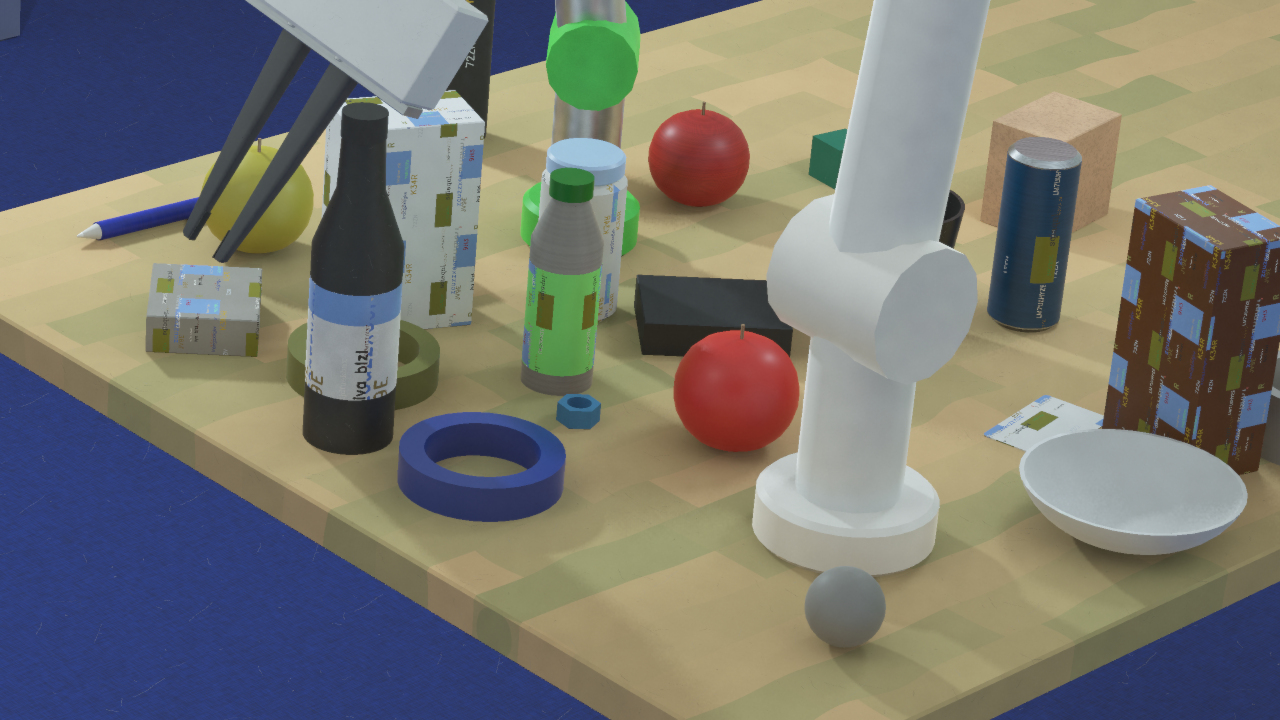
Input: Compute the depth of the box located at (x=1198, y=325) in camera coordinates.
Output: ~2.59 m
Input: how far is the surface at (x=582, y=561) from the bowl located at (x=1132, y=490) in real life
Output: ~0.39 m
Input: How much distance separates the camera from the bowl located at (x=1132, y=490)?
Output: ~2.61 m
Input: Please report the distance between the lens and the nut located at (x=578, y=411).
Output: ~2.63 m
